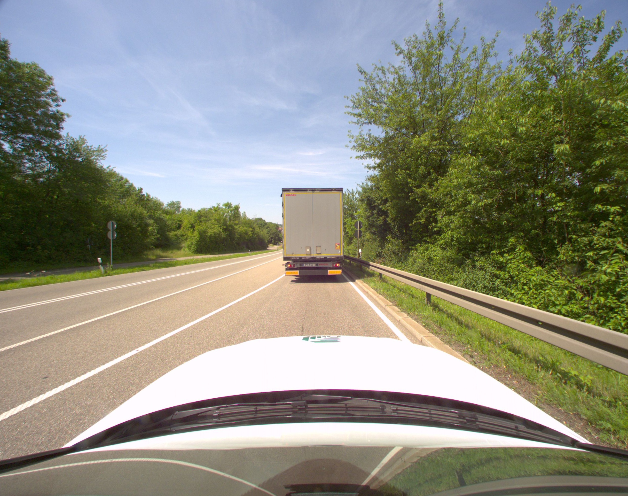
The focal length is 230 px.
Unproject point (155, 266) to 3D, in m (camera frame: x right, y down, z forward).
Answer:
(-14.23, 1.71, 20.56)

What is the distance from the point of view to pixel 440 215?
9573mm

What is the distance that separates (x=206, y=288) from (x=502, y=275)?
31.1ft

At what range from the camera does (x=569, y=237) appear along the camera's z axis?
5436 millimetres

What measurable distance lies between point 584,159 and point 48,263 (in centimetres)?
2916

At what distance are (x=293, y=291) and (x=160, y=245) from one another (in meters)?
48.3

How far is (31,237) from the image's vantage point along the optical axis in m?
17.1

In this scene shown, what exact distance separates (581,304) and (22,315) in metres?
11.8

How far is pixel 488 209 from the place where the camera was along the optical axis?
669cm

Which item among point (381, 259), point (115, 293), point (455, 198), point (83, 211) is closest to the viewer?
point (455, 198)

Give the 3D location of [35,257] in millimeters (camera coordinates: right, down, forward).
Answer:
(-20627, 775, 17113)

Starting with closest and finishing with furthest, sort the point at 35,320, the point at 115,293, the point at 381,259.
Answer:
the point at 35,320 < the point at 115,293 < the point at 381,259

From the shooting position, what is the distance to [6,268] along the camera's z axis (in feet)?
50.6

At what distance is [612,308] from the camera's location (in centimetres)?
383

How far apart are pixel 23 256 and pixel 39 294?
46.0 ft

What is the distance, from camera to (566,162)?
4910 mm

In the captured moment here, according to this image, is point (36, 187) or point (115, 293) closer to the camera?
point (115, 293)

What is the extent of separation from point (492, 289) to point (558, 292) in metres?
1.23

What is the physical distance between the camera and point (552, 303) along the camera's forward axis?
480cm

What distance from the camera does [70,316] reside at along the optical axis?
17.4 ft

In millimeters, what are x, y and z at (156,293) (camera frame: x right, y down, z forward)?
(-5477, 1570, 7971)

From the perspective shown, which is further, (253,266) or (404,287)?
(253,266)
